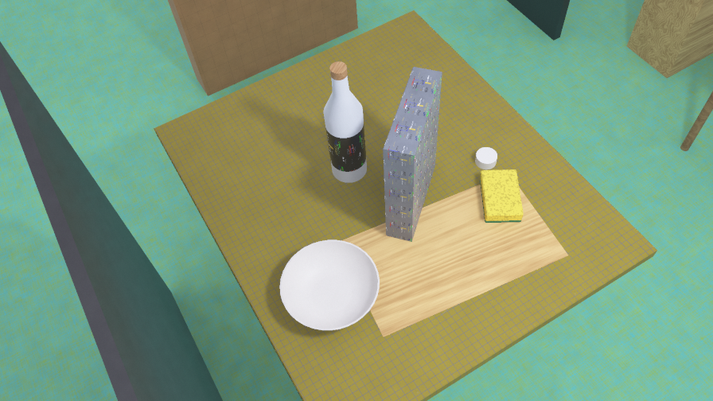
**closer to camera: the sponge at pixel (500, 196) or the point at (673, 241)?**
the sponge at pixel (500, 196)

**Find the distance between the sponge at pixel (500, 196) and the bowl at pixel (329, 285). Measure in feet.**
~1.3 feet

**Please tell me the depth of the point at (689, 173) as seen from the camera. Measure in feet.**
~7.1 feet

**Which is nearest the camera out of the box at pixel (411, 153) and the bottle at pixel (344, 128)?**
the box

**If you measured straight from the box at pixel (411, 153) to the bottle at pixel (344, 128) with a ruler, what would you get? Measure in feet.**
~0.7 feet

